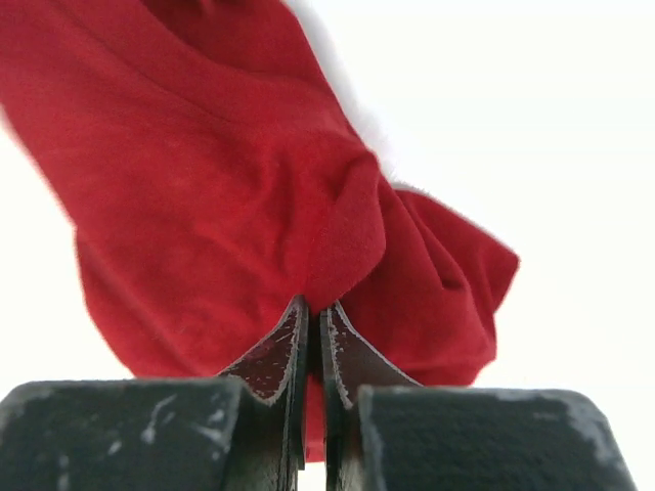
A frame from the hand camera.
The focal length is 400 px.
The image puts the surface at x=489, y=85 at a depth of 184 mm.
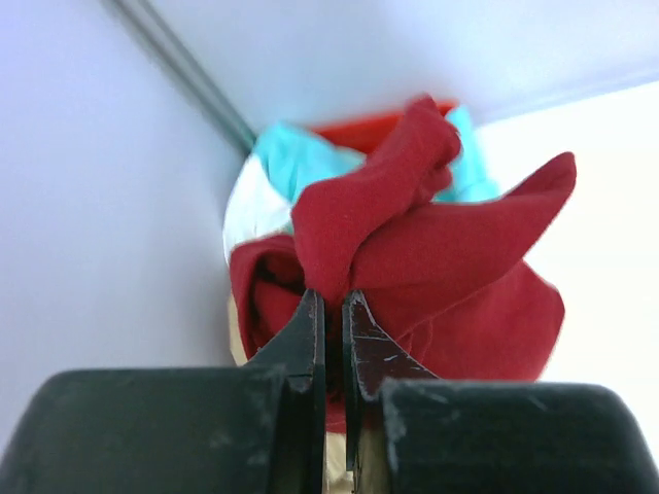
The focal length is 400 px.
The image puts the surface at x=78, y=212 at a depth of 303 mm.
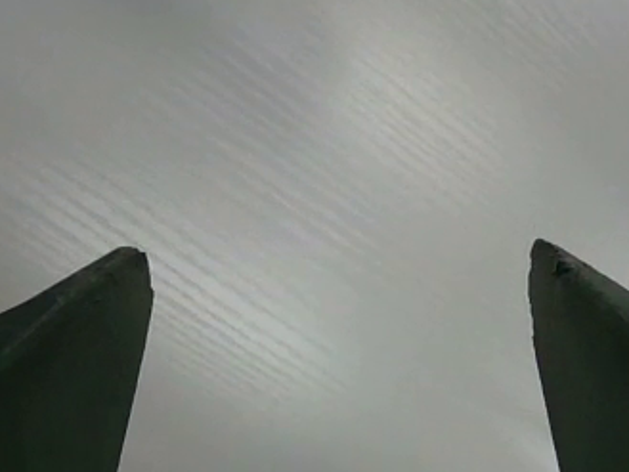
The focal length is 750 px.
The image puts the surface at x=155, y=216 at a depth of 244 mm.
